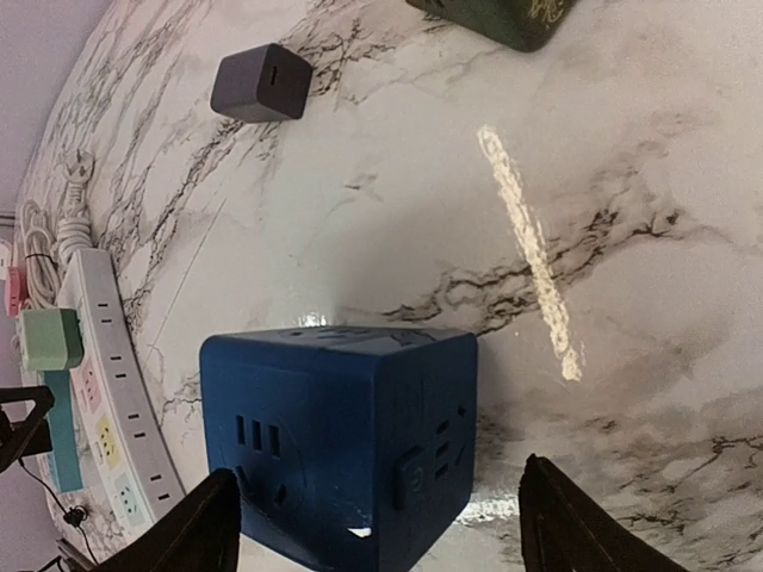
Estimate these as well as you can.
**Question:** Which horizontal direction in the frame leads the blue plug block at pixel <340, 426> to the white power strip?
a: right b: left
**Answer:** b: left

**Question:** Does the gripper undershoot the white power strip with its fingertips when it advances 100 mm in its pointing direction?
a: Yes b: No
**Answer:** b: No

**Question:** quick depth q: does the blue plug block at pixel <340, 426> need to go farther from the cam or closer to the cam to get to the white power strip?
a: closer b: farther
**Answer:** b: farther

